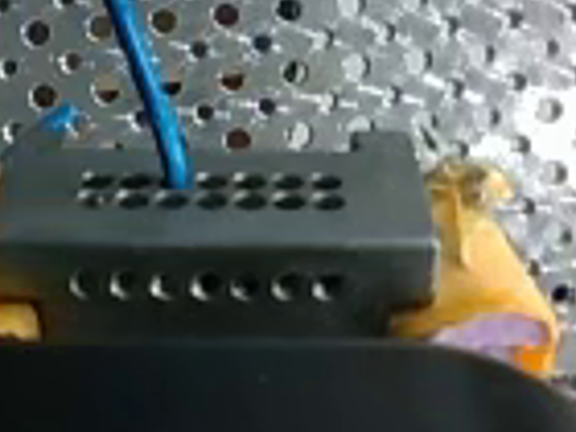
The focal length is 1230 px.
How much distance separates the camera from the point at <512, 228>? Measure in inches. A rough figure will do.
16 in

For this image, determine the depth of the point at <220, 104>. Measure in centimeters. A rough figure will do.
39 cm

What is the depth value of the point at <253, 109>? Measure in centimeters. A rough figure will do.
39 cm

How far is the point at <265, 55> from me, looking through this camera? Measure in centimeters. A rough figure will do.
39 cm

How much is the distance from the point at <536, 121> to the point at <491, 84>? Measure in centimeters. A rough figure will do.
2 cm

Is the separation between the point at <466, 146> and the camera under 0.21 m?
No

